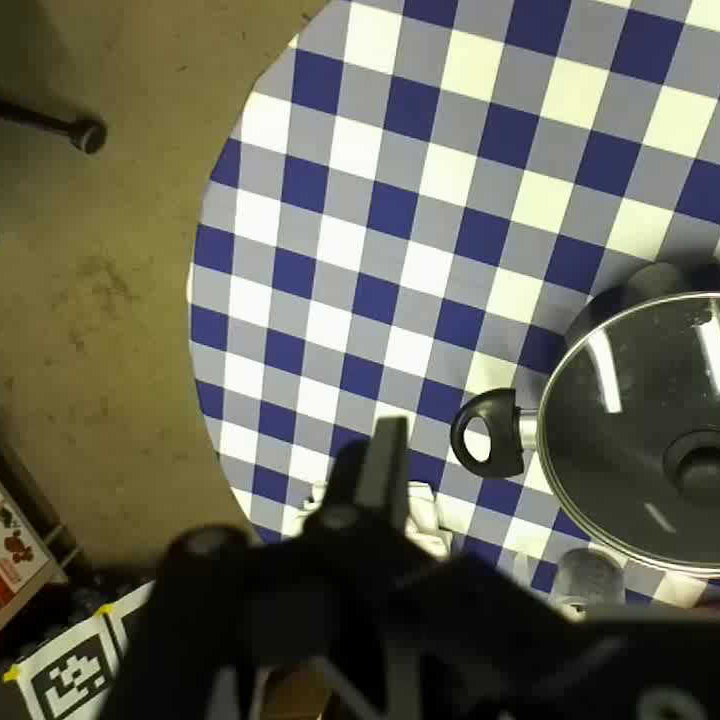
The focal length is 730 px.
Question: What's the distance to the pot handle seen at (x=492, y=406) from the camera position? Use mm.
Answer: 579 mm

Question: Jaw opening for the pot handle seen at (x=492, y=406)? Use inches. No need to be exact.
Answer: 2 in

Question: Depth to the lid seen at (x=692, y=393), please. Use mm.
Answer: 529 mm

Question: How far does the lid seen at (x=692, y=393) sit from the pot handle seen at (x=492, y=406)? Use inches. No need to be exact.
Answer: 6 in

